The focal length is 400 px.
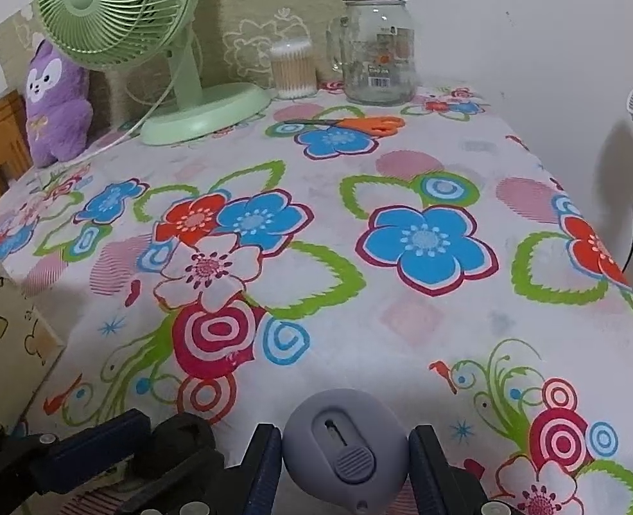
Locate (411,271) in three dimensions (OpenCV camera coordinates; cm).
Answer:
(5.1, 0.7, 20.8)

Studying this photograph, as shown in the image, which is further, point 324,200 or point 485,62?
point 485,62

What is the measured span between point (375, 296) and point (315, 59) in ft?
1.31

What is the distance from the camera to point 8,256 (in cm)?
31.3

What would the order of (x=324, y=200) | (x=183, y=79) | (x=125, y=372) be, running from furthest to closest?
(x=183, y=79) → (x=324, y=200) → (x=125, y=372)

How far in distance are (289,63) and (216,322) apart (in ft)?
1.27

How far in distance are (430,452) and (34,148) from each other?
658mm

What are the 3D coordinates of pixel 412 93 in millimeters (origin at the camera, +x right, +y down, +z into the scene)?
(108, -199, 435)

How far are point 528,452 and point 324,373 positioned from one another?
92mm

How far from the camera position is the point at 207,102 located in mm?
467

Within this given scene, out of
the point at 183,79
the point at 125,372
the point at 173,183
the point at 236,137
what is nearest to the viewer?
the point at 125,372

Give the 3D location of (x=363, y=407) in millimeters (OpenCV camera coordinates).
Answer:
(14, 47, 117)

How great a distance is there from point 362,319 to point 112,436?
124 millimetres

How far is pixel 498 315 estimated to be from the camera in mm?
178

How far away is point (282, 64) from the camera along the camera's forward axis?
464 mm

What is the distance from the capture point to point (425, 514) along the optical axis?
0.260 ft

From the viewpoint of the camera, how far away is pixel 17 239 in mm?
339

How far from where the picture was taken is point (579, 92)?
50.2cm

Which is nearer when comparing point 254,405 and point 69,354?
point 254,405

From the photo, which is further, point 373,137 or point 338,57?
point 338,57

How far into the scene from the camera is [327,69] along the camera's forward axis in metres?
0.54

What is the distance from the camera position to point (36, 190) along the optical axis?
0.44m

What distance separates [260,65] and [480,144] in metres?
0.36
